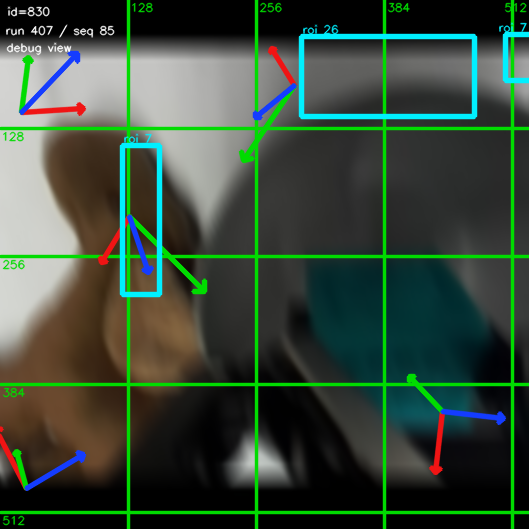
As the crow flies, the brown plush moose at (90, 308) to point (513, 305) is 0.196 metres.
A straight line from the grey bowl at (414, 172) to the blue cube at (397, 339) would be 0.107 metres long.
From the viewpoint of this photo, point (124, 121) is 0.209 metres away.
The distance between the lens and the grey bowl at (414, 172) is 0.195 metres.
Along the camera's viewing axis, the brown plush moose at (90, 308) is 0.182 metres out.
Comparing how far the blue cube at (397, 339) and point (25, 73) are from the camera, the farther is point (25, 73).
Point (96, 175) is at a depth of 0.176 metres.
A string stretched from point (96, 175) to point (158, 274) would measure 0.050 metres.
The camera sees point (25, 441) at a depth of 0.240 metres.
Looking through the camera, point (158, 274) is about 0.164 metres away.
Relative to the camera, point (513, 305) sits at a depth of 0.193 metres.
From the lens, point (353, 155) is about 0.195 metres away.
